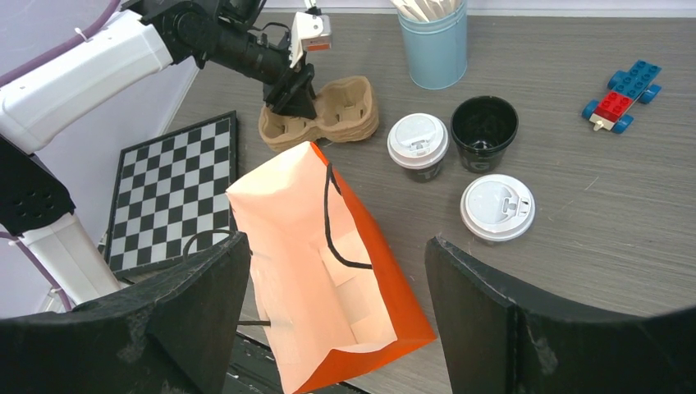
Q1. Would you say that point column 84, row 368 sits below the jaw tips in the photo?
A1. Yes.

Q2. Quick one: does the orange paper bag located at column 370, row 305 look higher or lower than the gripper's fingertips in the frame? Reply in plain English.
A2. In the frame, the orange paper bag located at column 370, row 305 appears lower than the gripper's fingertips.

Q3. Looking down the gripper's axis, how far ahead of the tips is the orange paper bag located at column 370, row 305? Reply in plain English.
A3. Along the tool axis, the orange paper bag located at column 370, row 305 sits beyond the tool tip by 147 mm.

